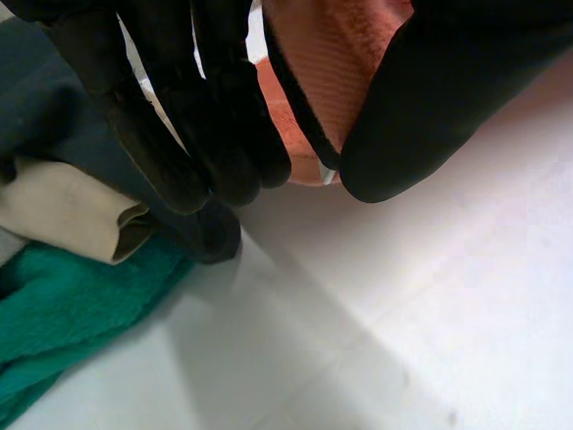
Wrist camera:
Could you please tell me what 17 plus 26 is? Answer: 43
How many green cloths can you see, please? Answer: One
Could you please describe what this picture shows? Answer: A black robotic hand is holding an orange cloth above a pale, smooth surface, with green, beige and dark fabrics lying off to the left.
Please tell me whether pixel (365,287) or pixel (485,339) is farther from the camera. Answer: Pixel (365,287)
